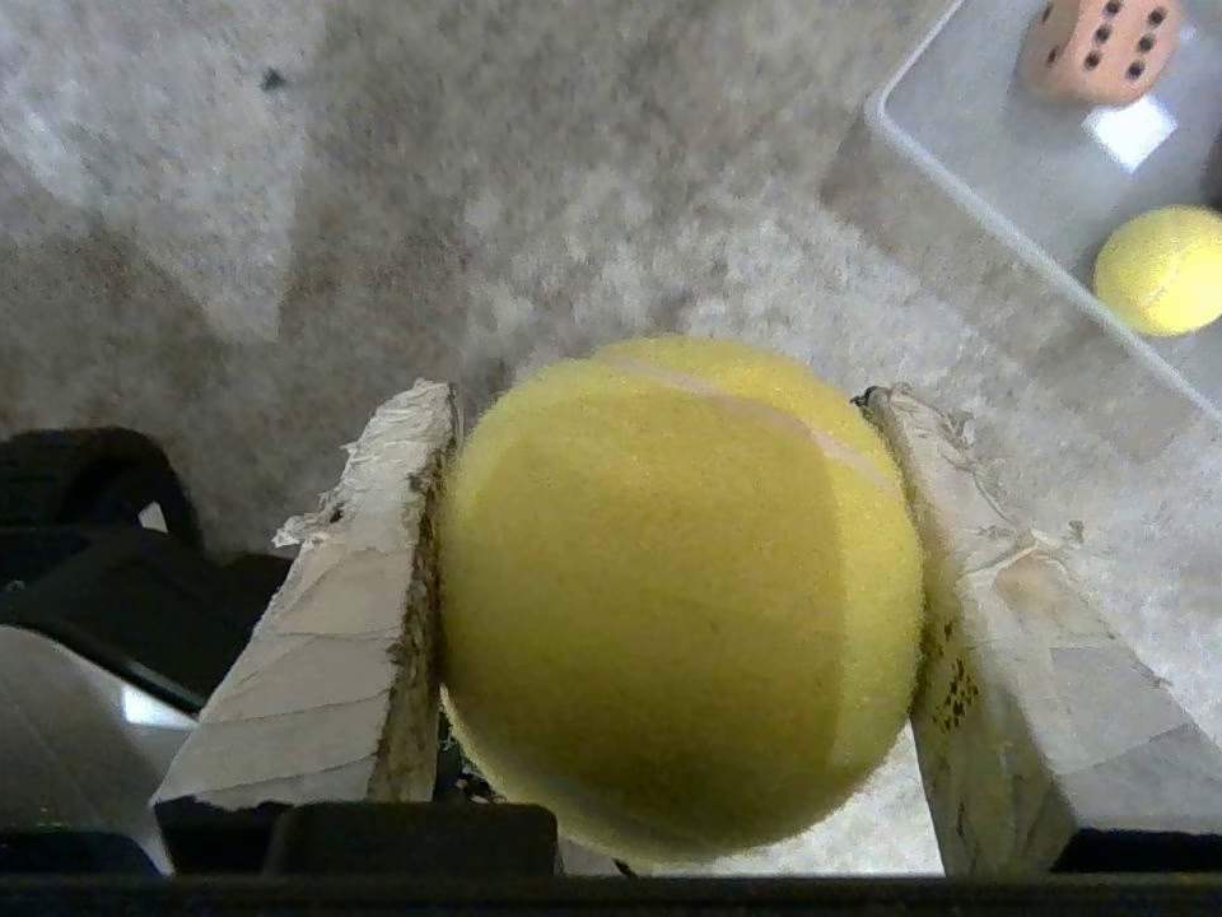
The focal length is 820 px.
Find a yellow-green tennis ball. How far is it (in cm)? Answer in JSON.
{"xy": [1175, 259], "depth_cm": 39.3}
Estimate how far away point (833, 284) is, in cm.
46.0
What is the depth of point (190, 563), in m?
0.35
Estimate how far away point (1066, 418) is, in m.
0.48
